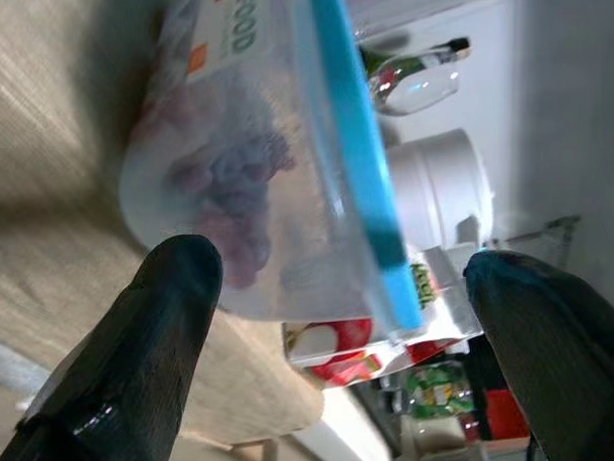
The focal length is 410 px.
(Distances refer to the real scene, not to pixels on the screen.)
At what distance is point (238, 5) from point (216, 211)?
66 millimetres

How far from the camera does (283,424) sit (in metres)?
0.27

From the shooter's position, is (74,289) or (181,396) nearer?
(181,396)

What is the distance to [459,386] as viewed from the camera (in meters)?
0.83

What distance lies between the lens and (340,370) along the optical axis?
0.25 metres

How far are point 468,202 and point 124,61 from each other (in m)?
0.51

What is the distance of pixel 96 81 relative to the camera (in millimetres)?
127

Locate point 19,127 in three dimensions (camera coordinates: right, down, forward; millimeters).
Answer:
(-73, -26, 103)

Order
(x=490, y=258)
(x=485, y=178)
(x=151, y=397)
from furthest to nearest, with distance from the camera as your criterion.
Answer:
(x=485, y=178) > (x=490, y=258) > (x=151, y=397)

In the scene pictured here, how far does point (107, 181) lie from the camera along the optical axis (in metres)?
0.12

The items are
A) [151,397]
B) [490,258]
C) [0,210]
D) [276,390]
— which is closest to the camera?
[151,397]

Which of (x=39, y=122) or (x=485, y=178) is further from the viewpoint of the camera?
(x=485, y=178)

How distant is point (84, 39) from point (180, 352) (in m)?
0.10

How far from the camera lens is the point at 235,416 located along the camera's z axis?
24.7 cm

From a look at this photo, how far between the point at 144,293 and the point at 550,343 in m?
0.07

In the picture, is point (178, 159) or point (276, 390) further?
point (276, 390)

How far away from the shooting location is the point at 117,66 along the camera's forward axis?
0.14 meters

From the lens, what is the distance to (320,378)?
255mm

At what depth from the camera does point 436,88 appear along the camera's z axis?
569mm

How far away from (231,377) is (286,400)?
4.9cm

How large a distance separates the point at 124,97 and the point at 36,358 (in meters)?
0.11

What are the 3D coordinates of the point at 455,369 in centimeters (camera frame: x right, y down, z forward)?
(30.9, 29.1, 85.2)

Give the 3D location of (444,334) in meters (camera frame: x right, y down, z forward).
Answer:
(0.081, 0.061, 0.240)
